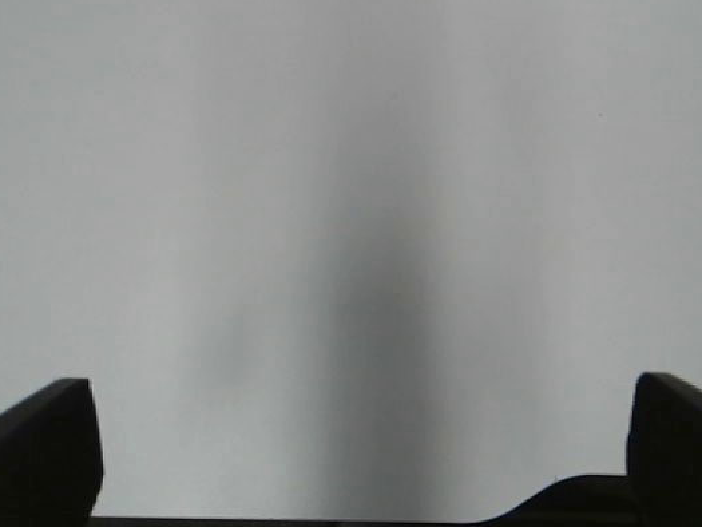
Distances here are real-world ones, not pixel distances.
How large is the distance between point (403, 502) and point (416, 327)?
0.259ft

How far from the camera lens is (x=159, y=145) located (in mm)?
303

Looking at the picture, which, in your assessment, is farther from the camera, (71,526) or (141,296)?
(141,296)

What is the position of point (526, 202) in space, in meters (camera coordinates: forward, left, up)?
(0.316, -0.085, 0.029)

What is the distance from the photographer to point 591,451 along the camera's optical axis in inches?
12.25

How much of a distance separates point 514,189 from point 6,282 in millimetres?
234

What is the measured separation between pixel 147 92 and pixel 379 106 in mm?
106

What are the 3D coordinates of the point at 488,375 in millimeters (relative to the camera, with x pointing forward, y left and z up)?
(309, -65, -52)

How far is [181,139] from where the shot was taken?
304mm

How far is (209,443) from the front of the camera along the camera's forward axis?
296 mm

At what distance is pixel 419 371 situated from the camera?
0.307m

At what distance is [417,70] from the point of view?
31.5 centimetres

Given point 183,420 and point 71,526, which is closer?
point 71,526

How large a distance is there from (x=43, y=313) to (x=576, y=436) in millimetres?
248

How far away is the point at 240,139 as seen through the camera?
306 mm

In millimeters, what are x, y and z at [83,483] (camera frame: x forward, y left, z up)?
(115, 45, -37)

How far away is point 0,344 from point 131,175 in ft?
0.299

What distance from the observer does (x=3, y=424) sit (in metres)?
0.099

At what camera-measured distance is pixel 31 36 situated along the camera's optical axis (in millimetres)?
300

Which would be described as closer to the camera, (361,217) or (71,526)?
(71,526)

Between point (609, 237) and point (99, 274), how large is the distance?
238mm
